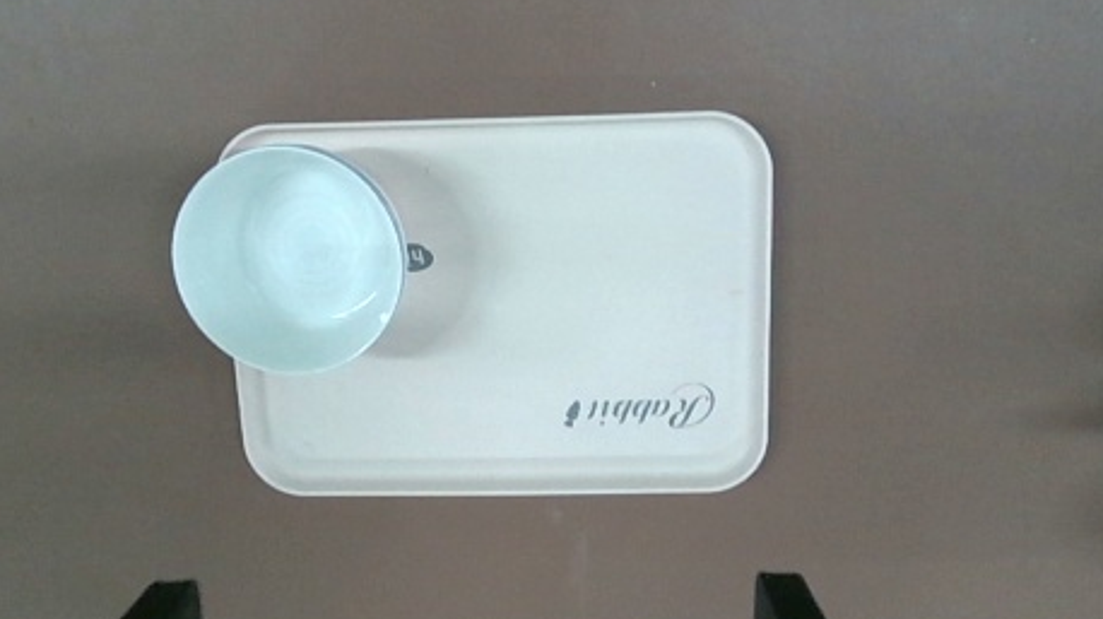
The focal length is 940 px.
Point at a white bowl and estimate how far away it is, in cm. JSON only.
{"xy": [285, 242], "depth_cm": 51.9}
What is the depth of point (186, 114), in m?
0.524
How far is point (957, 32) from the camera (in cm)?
49.4
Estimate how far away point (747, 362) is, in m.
0.537
